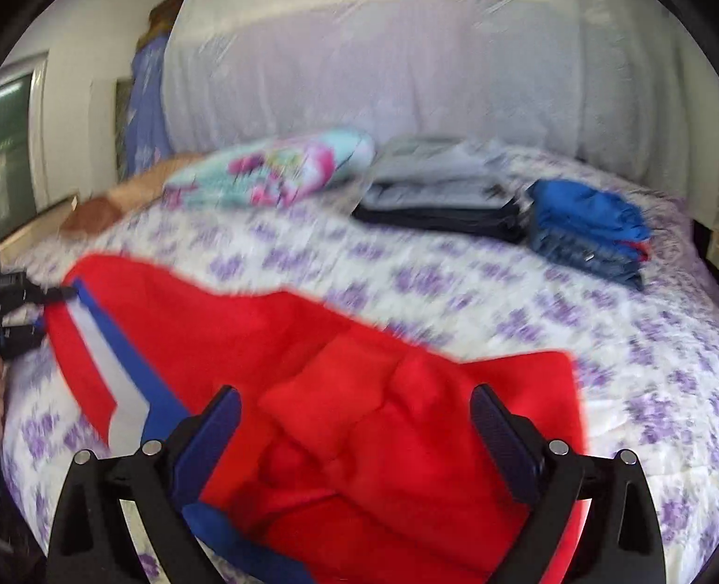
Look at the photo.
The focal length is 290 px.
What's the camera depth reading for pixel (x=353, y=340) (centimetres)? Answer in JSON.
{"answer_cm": 18.8}

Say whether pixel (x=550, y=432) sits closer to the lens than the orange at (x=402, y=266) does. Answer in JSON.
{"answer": null}

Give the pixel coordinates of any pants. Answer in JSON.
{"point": [355, 385]}

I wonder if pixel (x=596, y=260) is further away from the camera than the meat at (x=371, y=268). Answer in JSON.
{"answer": null}

